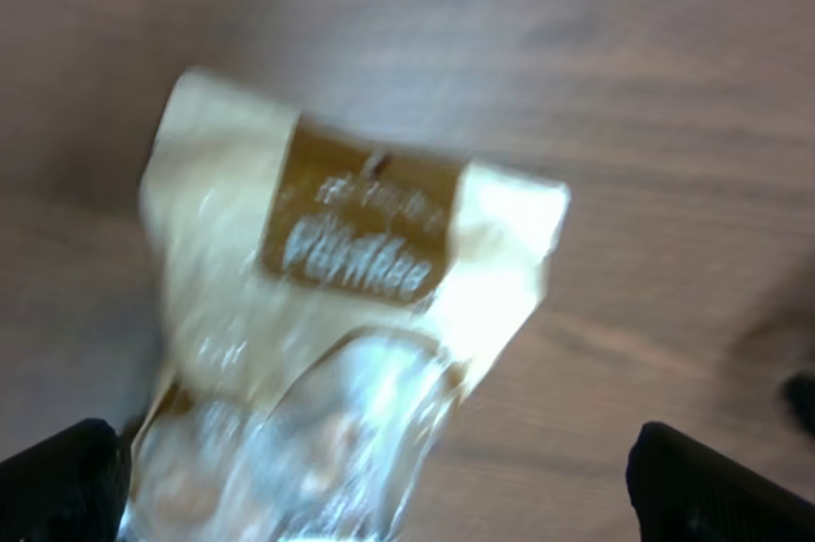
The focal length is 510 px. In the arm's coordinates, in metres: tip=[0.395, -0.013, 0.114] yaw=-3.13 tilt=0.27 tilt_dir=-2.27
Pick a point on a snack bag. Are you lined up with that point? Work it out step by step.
Snack bag: pixel (351, 251)
Going straight down, the gripper lands at: (314, 303)
Offset right in the picture ~ 0.013 m
Offset up in the picture ~ 0.018 m
Picture right, in the arm's axes = (cos(yaw), sin(yaw)) = (cos(-3.13), sin(-3.13)) = (-1.000, -0.012)
Picture up, in the arm's axes = (-sin(yaw), cos(yaw)) = (0.012, -1.000)
Move = offset right * picture right + offset up * picture up = 0.013 * (-1.000, -0.012) + 0.018 * (0.012, -1.000) = (-0.013, -0.018) m
Target = tip + move = (0.395, -0.013) + (-0.013, -0.018) = (0.382, -0.031) m
Distance to move = sqrt((-0.013)**2 + (-0.018)**2) = 0.022 m
Lined up (within 0.02 m)? 0.022 >= 0.02, so no
